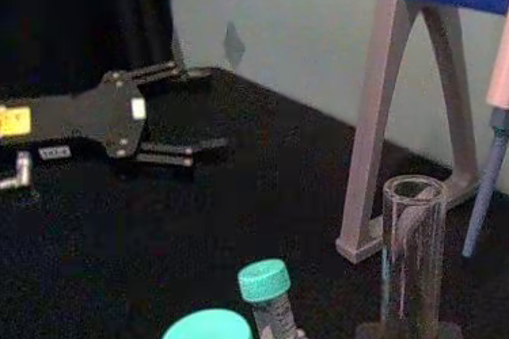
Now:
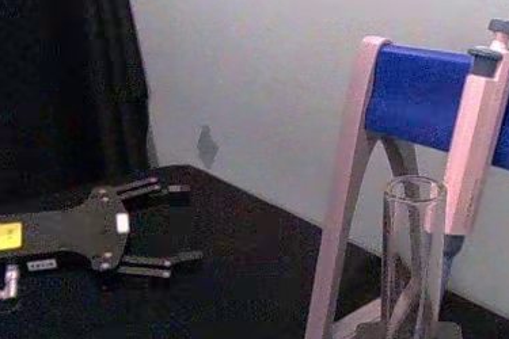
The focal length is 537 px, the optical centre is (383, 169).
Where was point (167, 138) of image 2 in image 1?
[192, 39]
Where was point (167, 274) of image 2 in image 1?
[189, 162]
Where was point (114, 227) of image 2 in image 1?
[130, 112]
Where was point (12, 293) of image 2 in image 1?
[25, 181]
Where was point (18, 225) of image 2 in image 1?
[26, 110]
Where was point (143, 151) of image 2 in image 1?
[167, 50]
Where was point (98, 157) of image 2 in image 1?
[124, 61]
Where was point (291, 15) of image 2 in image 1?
out of view
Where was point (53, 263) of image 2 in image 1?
[67, 151]
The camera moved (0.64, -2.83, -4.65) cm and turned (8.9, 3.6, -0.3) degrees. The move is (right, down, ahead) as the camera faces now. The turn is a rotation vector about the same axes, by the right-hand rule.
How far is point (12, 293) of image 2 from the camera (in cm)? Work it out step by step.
Same point in image 1: (25, 181)
Lens distortion: small
Without the rotation = (25, 181) rotated by (-8.9, -3.6, 0.3) degrees = (-33, 266)
Parallax in x = -33 - 12 = -45 px
Pixels from centre = -33 - 383 = -416 px
Depth = (focal length · move right - pixels from centre · move ahead) / parallax = (537 · 0.64 - (-416) · (-4.65)) / (-45) = (343.68 - 1934.4) / (-45) = -1590.72 / (-45) = 35.3 cm
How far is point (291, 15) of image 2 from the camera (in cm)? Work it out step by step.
Same point in image 1: out of view, so can't triangulate
Depth ≈ 65.3 cm
